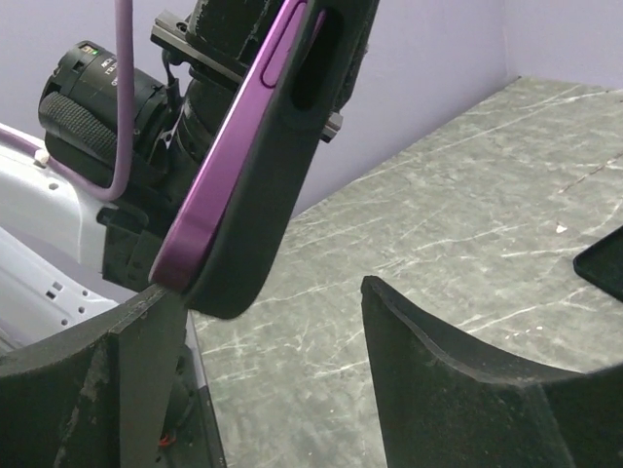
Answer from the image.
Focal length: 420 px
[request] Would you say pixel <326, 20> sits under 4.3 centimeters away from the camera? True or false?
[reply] false
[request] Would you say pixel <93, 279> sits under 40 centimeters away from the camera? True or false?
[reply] false
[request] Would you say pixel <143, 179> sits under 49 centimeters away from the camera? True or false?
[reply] true
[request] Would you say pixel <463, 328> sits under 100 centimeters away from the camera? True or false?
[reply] true
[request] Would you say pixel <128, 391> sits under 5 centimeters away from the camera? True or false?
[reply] false
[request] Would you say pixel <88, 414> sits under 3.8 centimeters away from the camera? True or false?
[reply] false
